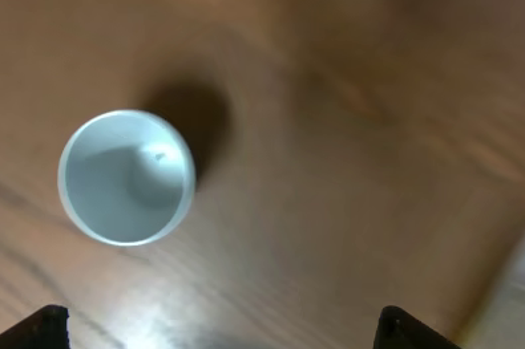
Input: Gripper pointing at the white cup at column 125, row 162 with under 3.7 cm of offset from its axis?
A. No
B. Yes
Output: A
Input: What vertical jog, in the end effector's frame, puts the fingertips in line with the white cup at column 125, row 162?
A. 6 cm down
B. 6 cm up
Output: A
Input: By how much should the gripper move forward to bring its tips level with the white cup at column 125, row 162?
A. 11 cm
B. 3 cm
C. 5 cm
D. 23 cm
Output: D
